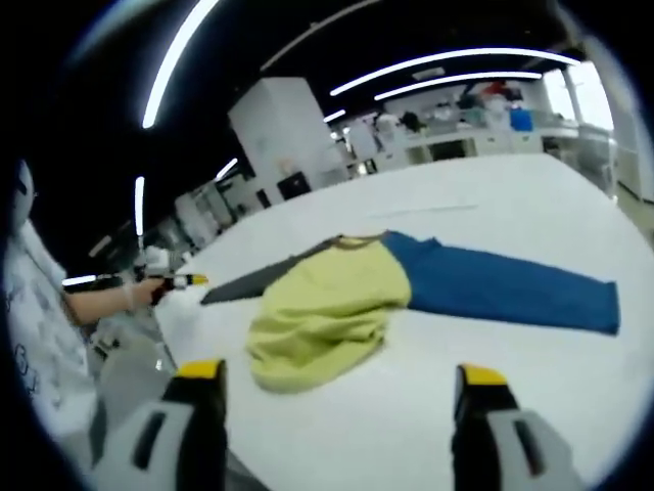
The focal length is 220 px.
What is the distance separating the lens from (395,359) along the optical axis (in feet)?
0.679

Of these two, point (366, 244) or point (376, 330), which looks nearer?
point (376, 330)

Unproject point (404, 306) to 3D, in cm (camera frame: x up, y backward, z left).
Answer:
(-5.5, -26.4, -8.6)

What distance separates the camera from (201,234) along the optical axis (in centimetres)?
492.7

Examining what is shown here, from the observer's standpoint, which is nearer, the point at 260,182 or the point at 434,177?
the point at 434,177

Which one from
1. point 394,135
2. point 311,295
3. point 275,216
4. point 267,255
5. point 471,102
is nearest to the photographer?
point 311,295

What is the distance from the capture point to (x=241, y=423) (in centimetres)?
18.9

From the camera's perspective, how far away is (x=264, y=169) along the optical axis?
298.1 centimetres

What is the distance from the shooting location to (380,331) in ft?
0.773

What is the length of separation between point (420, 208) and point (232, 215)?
601.0 cm

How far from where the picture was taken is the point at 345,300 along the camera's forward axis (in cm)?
28.1

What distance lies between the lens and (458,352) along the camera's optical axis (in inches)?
7.05

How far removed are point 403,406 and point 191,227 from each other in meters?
6.164

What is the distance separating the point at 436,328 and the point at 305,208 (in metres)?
0.943

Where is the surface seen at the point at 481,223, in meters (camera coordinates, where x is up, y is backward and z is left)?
(0.079, -0.344, -0.281)

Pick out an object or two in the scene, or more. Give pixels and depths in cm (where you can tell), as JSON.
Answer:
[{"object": "blue sleeve", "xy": [511, 288], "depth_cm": 20.0}, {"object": "black sleeve", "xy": [255, 281], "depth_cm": 51.8}, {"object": "white sleeve", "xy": [26, 317]}]

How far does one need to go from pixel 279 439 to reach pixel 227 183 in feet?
20.102

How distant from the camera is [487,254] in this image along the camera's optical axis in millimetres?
269
